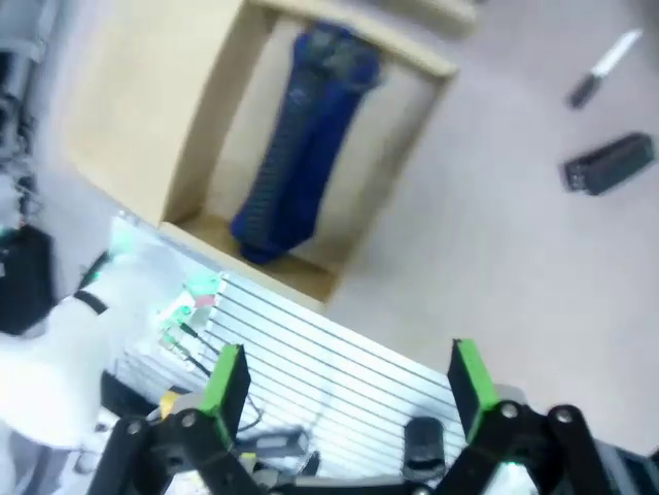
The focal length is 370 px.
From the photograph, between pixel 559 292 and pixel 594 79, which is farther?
pixel 559 292

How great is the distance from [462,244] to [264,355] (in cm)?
41.6

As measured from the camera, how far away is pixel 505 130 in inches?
12.87

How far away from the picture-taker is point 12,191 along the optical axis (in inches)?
60.89

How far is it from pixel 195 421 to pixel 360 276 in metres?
0.31

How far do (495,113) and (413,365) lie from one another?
42.2 centimetres

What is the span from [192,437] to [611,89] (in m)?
0.45

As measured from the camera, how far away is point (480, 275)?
0.38m

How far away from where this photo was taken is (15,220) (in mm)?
1640

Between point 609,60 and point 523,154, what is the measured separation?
15.7 cm

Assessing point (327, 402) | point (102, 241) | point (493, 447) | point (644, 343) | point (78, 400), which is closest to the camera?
point (493, 447)

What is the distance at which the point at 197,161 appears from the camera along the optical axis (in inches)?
13.52

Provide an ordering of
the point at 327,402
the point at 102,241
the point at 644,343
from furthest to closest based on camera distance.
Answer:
the point at 102,241 → the point at 327,402 → the point at 644,343

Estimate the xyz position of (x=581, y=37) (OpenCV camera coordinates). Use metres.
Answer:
(0.262, -0.226, 0.273)

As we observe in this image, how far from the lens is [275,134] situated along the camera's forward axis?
0.27m

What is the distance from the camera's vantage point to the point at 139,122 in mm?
312

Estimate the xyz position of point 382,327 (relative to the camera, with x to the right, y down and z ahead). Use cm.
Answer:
(6.1, 8.4, 42.3)

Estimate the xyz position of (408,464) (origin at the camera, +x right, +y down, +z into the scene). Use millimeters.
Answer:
(139, 372, 576)

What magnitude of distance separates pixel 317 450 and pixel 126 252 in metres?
0.55

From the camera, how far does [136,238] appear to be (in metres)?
0.60

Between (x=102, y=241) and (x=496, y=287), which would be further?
(x=102, y=241)

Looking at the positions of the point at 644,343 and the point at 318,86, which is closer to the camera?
the point at 318,86

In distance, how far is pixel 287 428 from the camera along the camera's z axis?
692 millimetres
